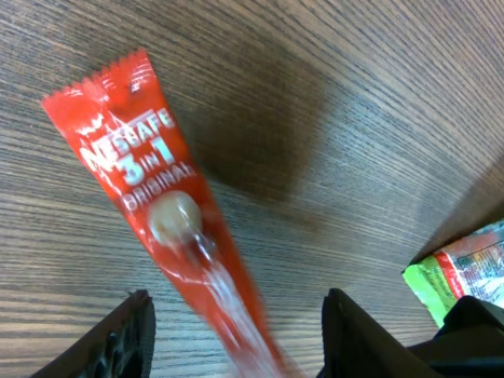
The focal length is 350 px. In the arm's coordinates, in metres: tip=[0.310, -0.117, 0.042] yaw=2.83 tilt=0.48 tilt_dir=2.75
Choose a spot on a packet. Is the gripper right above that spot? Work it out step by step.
Packet: at (480, 268)
Going straight down, the gripper lands at: (184, 224)
Gap right in the picture ≈ 0.214 m
Gap up in the picture ≈ -0.097 m
Picture right, in the arm's axes = (cos(yaw), sin(yaw)) = (cos(2.83), sin(2.83)) = (-0.952, 0.307)
Picture up, in the arm's axes = (-sin(yaw), cos(yaw)) = (-0.307, -0.952)
Move = gap right × picture right + gap up × picture up = 0.214 × (-0.952, 0.307) + (-0.097) × (-0.307, -0.952) = (-0.174, 0.158) m
Goal = tip + move = (0.310, -0.117) + (-0.174, 0.158) = (0.136, 0.041) m
Distance to move = √((-0.174)² + 0.158²) = 0.235 m
Lined up (within 0.02 m)? 0.235 ≥ 0.02, so no
